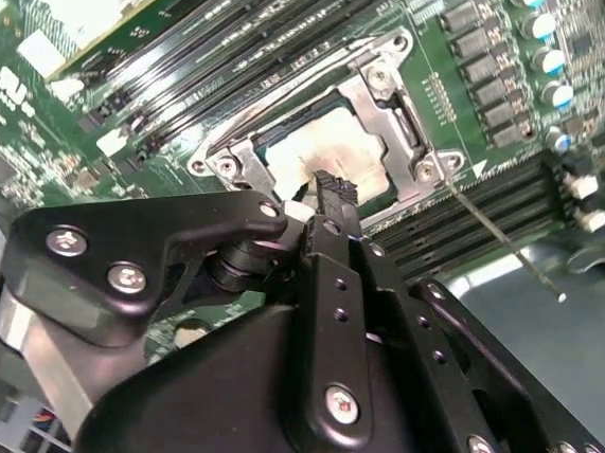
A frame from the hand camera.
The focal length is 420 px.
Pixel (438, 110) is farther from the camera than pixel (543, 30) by 23 mm.
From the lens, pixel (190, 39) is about 149 mm away.
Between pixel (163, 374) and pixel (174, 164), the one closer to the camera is pixel (163, 374).
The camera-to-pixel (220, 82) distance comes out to 159 mm.
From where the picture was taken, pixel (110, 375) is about 64 mm away.
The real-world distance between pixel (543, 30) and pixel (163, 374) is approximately 162 mm.
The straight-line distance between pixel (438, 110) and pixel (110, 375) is 151 mm.
